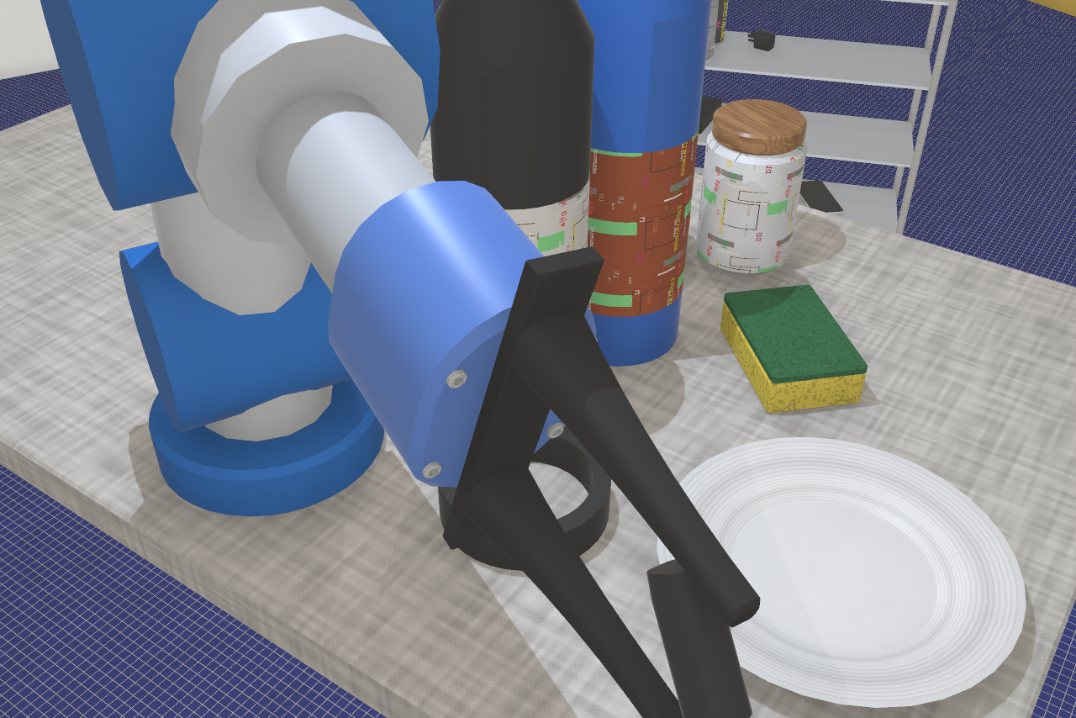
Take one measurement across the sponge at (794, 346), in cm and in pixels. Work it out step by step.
Physical size ≈ 6.9 cm
Opposite edges: (746, 373), (836, 323)
Size in the image = √((836 − 746)² + (373 − 323)²) = 103 px
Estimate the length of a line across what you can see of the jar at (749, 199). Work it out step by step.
Physical size ≈ 12.6 cm
Opposite edges: (740, 274), (762, 100)
Size in the image = √((762 − 740)² + (274 − 100)²) = 175 px
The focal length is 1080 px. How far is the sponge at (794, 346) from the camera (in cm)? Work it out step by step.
Distance = focal length × physical size ÷ size in the image = 1080 × 6.9 ÷ 103 = 72.3 cm
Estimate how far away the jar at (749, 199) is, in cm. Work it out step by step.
Distance = focal length × physical size ÷ size in the image = 1080 × 12.6 ÷ 175 = 77.8 cm
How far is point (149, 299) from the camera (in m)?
0.532
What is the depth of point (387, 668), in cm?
52.1
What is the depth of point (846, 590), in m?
0.556
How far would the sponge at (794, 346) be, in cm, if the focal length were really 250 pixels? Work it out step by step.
Distance = focal length × physical size ÷ size in the image = 250 × 6.9 ÷ 103 = 16.7 cm
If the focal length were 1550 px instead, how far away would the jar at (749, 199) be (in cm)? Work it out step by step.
Distance = focal length × physical size ÷ size in the image = 1550 × 12.6 ÷ 175 = 111.6 cm
